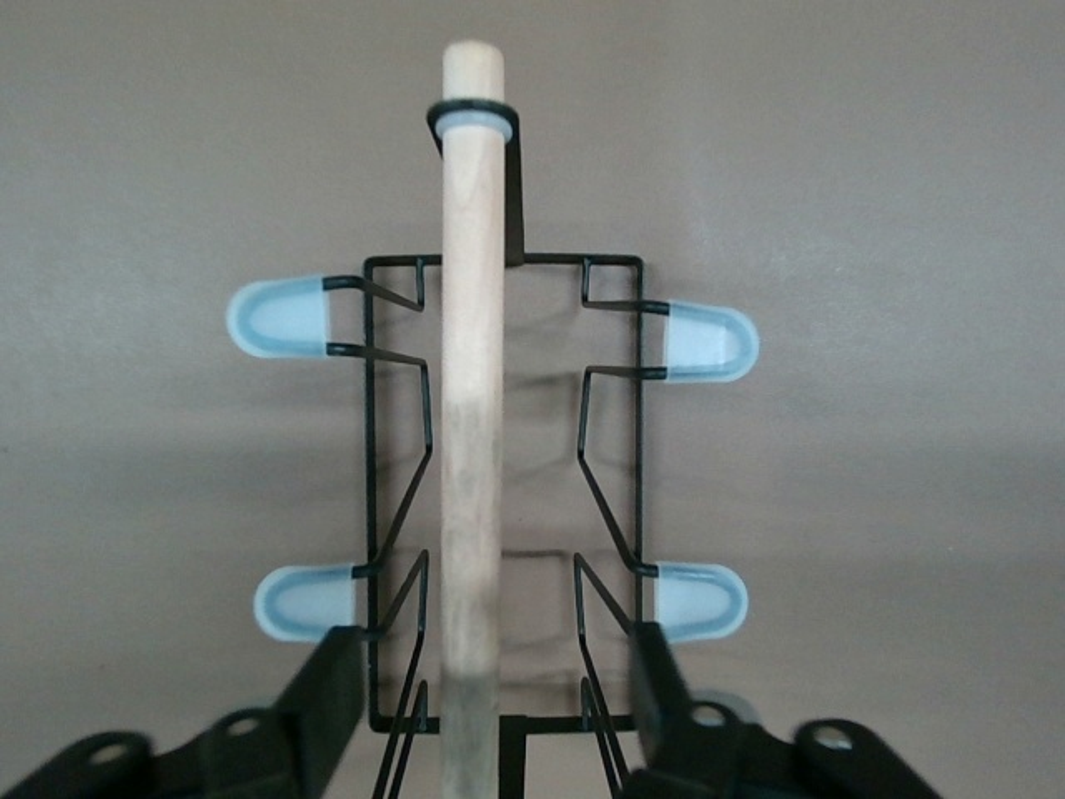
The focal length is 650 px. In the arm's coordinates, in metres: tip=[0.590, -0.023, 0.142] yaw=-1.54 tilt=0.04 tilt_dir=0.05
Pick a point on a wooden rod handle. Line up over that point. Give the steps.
Wooden rod handle: at (471, 415)
Where the gripper would land: (497, 650)
Offset right in the picture ≈ -0.002 m
Offset up in the picture ≈ 0.062 m
Picture right, in the arm's axes = (cos(yaw), sin(yaw)) = (cos(-1.54), sin(-1.54)) = (0.031, -1.000)
Picture up, in the arm's axes = (-sin(yaw), cos(yaw)) = (1.000, 0.031)
Move = offset right · picture right + offset up · picture up = -0.002 · (0.031, -1.000) + 0.062 · (1.000, 0.031) = (0.062, 0.004) m
Target = tip + move = (0.590, -0.023) + (0.062, 0.004) = (0.652, -0.019) m
Length of the move = √(0.062² + 0.004²) = 0.062 m
Lined up to begin with (within 0.02 m)? 0.062 ≥ 0.02, so no
